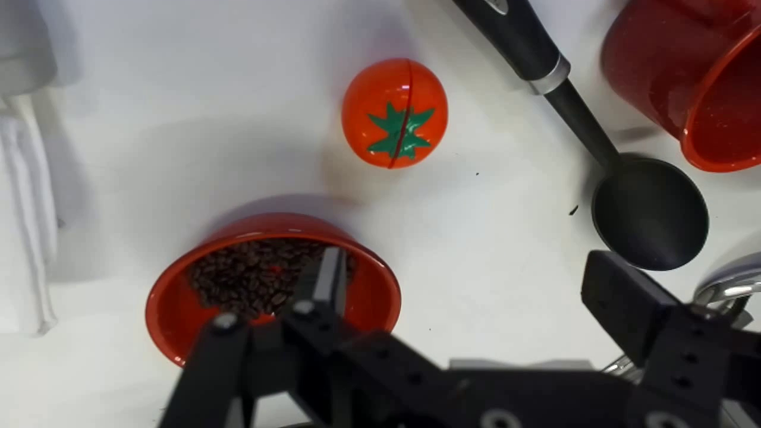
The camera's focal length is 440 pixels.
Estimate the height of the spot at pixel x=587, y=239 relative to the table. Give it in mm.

0 mm.

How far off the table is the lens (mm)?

238 mm.

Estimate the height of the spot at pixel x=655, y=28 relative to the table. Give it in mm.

33 mm.

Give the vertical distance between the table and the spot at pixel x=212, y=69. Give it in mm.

0 mm.

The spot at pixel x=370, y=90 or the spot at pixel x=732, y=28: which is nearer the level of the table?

The spot at pixel x=370, y=90.

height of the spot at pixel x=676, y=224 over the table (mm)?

39 mm.

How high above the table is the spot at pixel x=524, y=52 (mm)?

30 mm.

